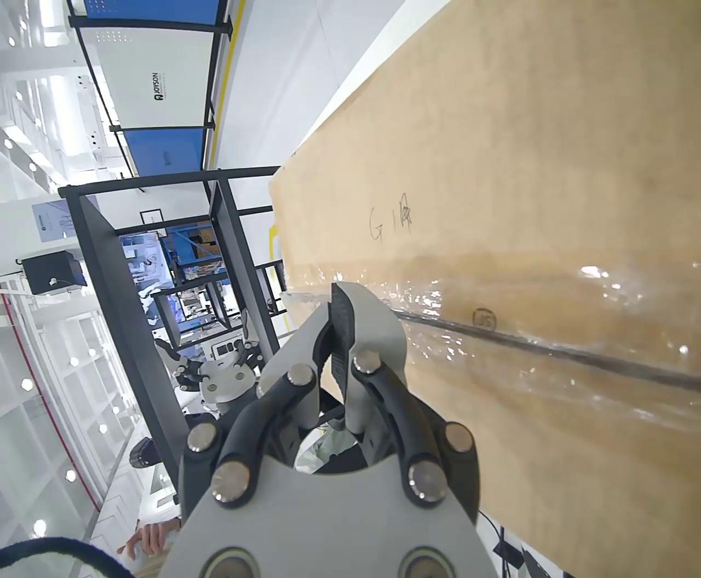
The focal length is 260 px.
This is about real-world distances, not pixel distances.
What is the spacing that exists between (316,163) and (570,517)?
0.24 meters

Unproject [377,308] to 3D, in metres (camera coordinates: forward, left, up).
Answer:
(0.102, -0.014, -0.008)

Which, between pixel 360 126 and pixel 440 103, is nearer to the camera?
pixel 440 103

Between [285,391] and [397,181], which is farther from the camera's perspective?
[397,181]

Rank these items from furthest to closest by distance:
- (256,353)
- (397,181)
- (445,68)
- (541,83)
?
(256,353), (397,181), (445,68), (541,83)

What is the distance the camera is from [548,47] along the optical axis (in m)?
0.07

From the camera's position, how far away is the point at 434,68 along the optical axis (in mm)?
99

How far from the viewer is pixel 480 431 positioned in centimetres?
12.8

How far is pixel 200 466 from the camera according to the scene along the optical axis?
0.200 ft

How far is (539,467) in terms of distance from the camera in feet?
0.35

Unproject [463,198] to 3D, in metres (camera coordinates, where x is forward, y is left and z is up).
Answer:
(0.104, -0.049, 0.036)

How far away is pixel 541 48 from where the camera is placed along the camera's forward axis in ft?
0.23

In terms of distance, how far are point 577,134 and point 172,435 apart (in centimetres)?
84.9

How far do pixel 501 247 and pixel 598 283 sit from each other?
0.102 feet

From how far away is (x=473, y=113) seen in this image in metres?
0.09

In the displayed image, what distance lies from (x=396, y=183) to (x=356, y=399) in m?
0.10

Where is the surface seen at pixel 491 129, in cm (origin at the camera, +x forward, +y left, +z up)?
(8.8, -5.3, 5.6)

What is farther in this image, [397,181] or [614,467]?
[397,181]

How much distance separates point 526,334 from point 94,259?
2.501 ft

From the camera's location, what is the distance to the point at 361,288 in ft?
0.37

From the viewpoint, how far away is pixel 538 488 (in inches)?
4.26

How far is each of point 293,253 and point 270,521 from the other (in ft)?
0.78

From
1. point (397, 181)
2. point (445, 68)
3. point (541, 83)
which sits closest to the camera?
point (541, 83)
